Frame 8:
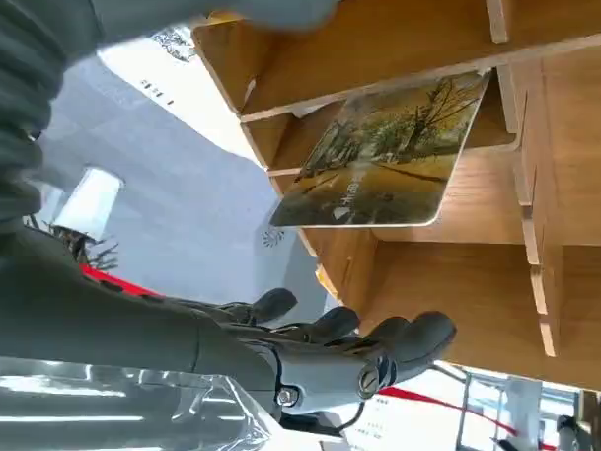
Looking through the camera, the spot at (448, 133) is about 11.2 centimeters away.
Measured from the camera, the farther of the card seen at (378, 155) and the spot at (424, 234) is the spot at (424, 234).
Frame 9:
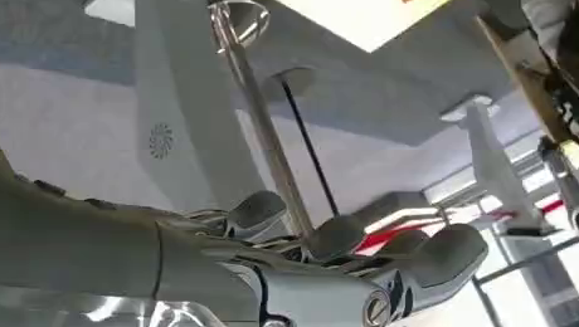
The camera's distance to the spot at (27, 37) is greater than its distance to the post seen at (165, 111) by 28.6 centimeters.
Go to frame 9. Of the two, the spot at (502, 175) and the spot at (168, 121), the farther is the spot at (502, 175).
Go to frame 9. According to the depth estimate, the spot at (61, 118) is 208.9 centimeters from the camera.
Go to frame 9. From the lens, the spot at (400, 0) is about 69.5 centimeters away.
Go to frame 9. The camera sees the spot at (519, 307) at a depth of 503.4 centimeters.
